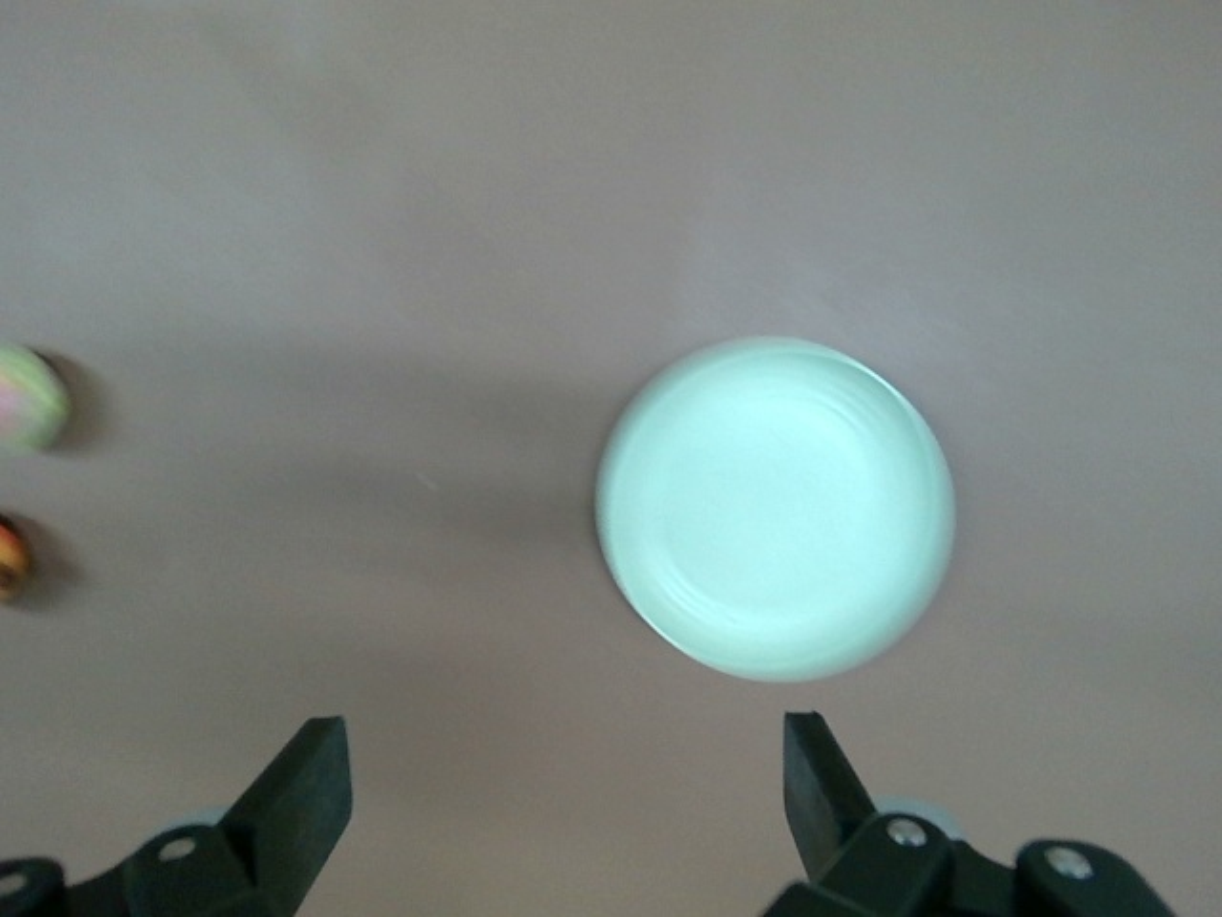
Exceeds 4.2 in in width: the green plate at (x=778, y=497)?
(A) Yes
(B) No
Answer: (A) Yes
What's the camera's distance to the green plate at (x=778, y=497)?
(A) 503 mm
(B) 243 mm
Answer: (A) 503 mm
